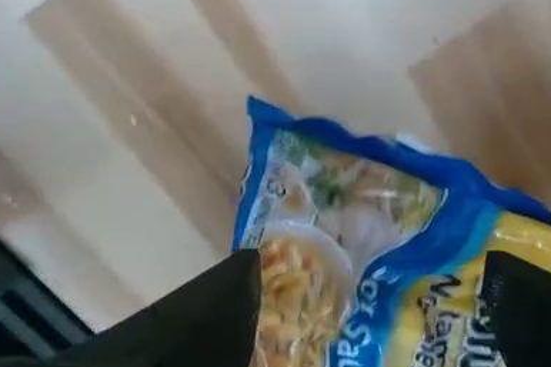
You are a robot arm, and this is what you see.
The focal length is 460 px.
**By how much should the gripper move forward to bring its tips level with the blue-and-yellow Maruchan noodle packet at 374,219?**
8 mm

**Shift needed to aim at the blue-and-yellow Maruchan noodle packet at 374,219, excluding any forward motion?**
Left: 1 mm; up: 9 mm

